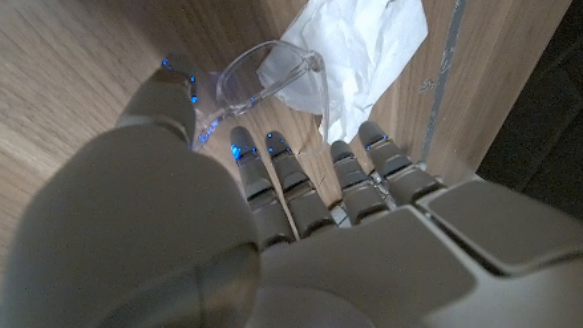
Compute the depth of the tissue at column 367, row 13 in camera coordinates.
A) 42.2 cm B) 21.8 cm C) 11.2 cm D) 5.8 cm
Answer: B
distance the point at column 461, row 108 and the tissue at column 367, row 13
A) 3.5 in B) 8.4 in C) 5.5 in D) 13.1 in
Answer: D
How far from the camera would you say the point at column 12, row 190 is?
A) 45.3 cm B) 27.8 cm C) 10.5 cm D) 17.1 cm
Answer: D
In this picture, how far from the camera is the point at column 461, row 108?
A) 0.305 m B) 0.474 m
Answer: B
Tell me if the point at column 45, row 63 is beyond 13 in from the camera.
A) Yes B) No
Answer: B
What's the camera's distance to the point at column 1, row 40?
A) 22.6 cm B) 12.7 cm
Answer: B
